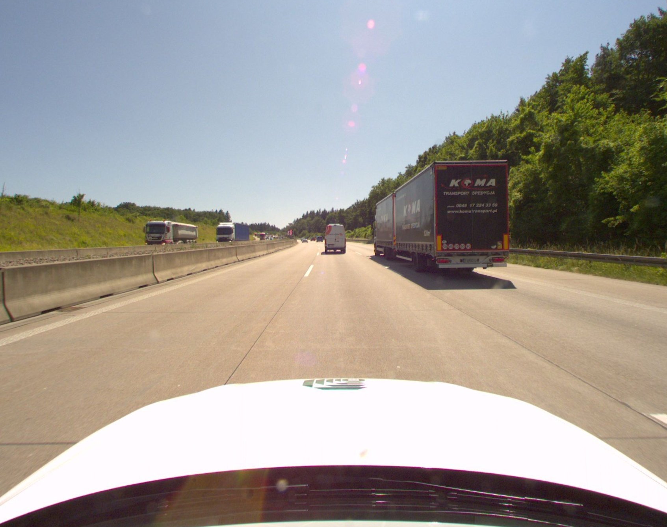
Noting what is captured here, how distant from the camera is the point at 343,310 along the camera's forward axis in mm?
8165

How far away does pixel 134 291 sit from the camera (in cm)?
1164

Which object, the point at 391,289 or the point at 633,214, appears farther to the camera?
the point at 633,214

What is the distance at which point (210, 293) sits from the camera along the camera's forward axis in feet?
36.0

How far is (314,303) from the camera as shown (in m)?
8.95

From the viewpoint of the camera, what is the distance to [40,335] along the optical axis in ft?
20.6

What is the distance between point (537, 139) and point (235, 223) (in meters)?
48.8

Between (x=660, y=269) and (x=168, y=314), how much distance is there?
14.5 metres

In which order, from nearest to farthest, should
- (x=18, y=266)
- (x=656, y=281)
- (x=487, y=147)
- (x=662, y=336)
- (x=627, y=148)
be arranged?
(x=662, y=336), (x=18, y=266), (x=656, y=281), (x=627, y=148), (x=487, y=147)

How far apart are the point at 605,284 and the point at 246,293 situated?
10733 millimetres

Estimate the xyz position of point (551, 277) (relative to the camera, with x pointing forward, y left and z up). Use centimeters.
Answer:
(1407, -790, -45)

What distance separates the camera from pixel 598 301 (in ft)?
29.2

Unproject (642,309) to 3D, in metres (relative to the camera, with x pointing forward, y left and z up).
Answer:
(7.93, -6.26, -0.90)

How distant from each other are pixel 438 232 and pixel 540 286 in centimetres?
334

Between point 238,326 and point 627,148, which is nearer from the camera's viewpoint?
point 238,326

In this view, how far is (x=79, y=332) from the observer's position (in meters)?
6.41

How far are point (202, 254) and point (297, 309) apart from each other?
11.5m

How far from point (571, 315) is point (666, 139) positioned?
41.7 feet

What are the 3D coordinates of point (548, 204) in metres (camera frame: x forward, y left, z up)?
(23.98, -13.47, 3.74)

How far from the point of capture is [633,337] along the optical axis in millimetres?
5830

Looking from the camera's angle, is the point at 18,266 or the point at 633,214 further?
the point at 633,214

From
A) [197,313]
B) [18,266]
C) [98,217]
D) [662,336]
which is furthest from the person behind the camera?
[98,217]

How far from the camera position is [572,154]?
871 inches
